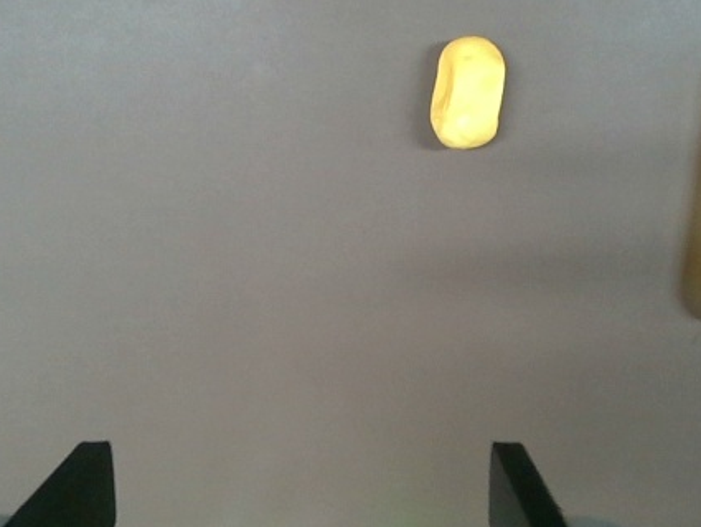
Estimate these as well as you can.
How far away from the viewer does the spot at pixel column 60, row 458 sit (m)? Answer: The depth is 0.677 metres.
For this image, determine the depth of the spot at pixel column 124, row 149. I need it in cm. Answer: 58.2 centimetres from the camera.
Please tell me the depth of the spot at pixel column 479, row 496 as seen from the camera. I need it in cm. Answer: Maybe 67.6 centimetres.
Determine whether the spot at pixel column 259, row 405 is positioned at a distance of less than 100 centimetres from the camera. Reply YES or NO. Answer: YES
